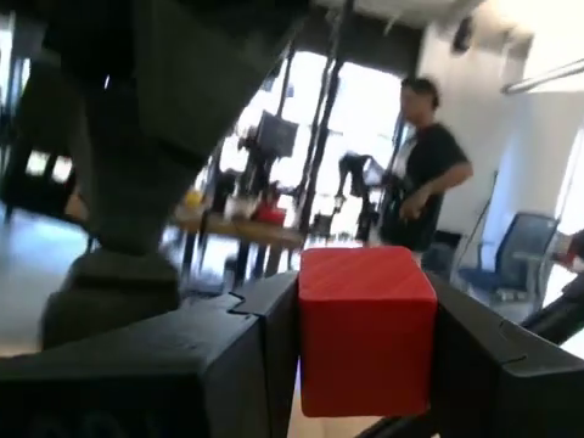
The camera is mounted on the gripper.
(1) What's the distance to point (x=106, y=284) from the camera position?
[a] 249 mm [b] 411 mm [c] 678 mm [d] 151 mm
Solution: a
(2) How far back from the lens is the red block seen at (x=365, y=329)?
[a] 128 mm [b] 54 mm [c] 84 mm
Solution: c
(3) Measure how far point (x=106, y=284) and the red block seen at (x=365, y=329) are from each other.
[a] 401 mm [b] 211 mm
Solution: b
(4) Pick the farther one: point (x=455, y=215) or point (x=186, y=324).
[a] point (x=455, y=215) [b] point (x=186, y=324)
Solution: a
(5) Work out how far point (x=79, y=56) is from the camera's viewpoint.
[a] 86 mm [b] 48 mm [c] 27 mm [d] 151 mm
Solution: d
(6) is point (x=86, y=38) nearer to camera compared to point (x=528, y=90)
[a] Yes [b] No
Solution: a
(7) Compute the depth of point (x=325, y=251) in camera coordinates.
[a] 151 mm [b] 107 mm [c] 301 mm [d] 213 mm
Solution: b
